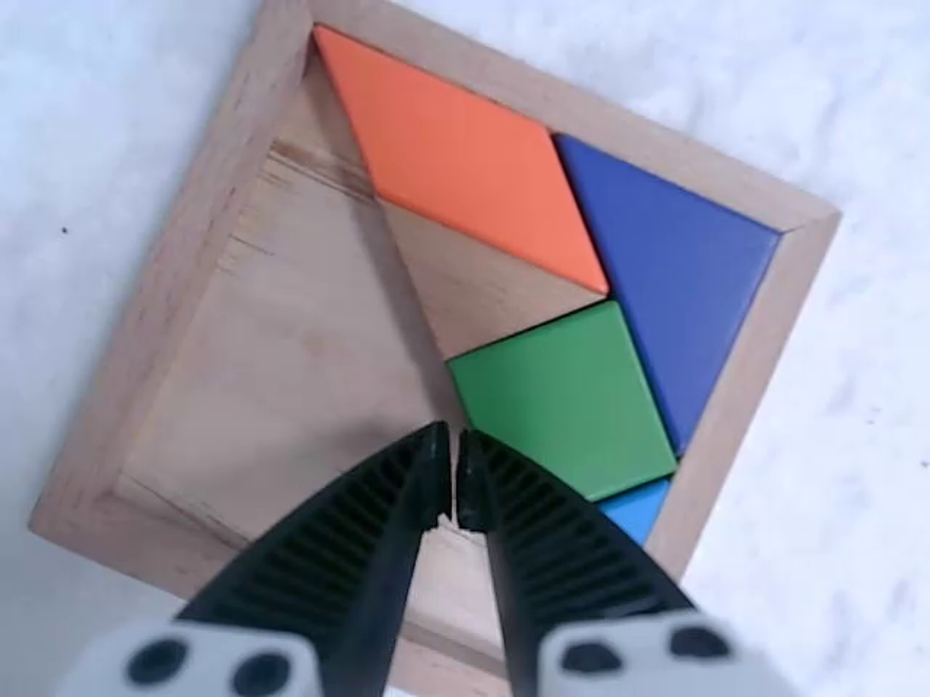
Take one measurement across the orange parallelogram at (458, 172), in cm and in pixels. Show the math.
Actual span ≈ 2.5 cm
Opposite edges: (437, 222), (490, 101)
Apparent span = √((490 − 437)² + (222 − 101)²) = 132 px
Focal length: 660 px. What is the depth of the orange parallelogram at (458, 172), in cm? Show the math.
Depth = focal length × actual span ÷ apparent span = 660 × 2.5 ÷ 132 = 12.5 cm
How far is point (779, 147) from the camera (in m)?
0.136
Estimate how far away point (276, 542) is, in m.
0.094
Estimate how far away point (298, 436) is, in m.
0.135
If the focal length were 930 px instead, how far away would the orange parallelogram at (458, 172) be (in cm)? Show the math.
Depth = focal length × actual span ÷ apparent span = 930 × 2.5 ÷ 132 = 17.6 cm
